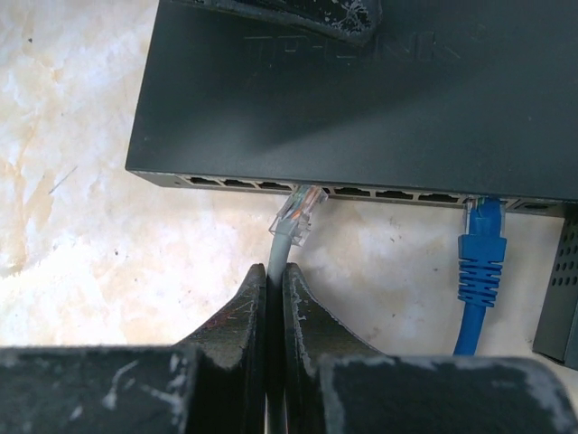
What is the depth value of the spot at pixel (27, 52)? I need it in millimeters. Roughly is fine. Approximately 209 millimeters
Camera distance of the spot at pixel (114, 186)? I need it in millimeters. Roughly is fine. Approximately 180 millimeters
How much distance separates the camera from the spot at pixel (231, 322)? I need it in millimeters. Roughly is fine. Approximately 89 millimeters
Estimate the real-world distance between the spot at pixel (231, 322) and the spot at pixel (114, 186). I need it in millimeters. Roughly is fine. Approximately 119 millimeters
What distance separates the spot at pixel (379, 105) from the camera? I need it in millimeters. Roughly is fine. Approximately 128 millimeters
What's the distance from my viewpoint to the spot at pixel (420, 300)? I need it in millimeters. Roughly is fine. Approximately 139 millimeters
